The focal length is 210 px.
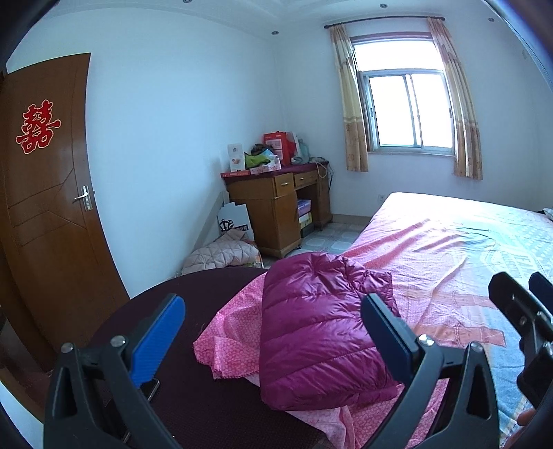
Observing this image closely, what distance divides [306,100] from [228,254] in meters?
2.12

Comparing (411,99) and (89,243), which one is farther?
(411,99)

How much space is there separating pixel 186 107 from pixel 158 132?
36.0 cm

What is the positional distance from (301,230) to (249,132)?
1.22 meters

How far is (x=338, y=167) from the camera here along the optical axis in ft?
7.68

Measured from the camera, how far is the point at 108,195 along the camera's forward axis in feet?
3.67

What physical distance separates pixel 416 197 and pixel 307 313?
1.26m

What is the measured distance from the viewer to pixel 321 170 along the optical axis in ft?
7.51

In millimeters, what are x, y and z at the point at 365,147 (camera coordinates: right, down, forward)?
(1039, -952, 1980)

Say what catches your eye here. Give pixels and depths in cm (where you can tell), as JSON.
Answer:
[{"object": "wooden desk", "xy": [277, 204], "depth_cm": 175.1}, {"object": "phone", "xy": [152, 389], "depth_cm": 23.5}, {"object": "bed", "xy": [460, 249]}, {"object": "window", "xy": [411, 114]}, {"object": "brown door", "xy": [41, 207]}]

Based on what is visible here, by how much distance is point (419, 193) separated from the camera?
181.5 centimetres

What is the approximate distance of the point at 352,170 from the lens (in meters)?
2.15

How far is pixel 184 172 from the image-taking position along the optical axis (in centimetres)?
160.6

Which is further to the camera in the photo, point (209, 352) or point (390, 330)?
point (209, 352)

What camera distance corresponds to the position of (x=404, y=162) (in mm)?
1831

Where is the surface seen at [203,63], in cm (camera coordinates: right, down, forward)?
(-64.3, -167.4, 146.1)

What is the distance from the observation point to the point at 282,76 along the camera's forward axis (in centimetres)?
229.7

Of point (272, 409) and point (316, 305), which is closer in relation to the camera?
point (272, 409)
